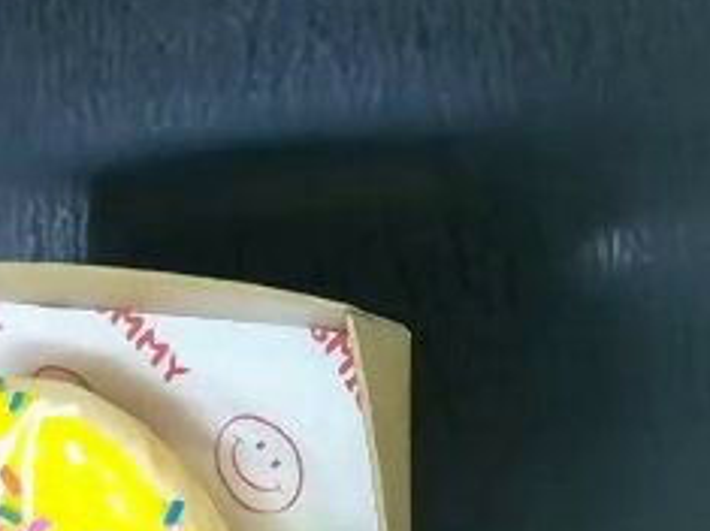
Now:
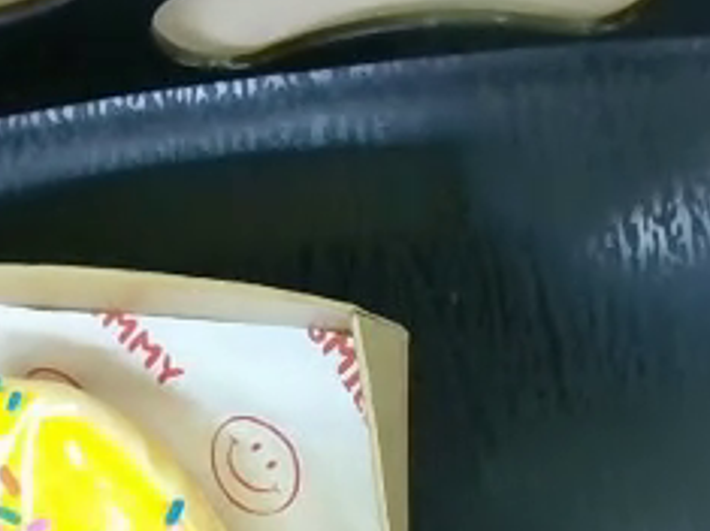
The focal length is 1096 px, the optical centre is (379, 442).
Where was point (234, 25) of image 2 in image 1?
out of view
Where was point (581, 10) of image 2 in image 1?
out of view
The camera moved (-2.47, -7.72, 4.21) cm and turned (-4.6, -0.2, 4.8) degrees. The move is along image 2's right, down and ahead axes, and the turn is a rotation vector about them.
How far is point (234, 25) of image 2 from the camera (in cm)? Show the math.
In image 1: out of view, so can't triangulate
Depth ≈ 18.4 cm
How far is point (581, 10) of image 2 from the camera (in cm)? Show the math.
In image 1: out of view, so can't triangulate
Depth ≈ 17.9 cm
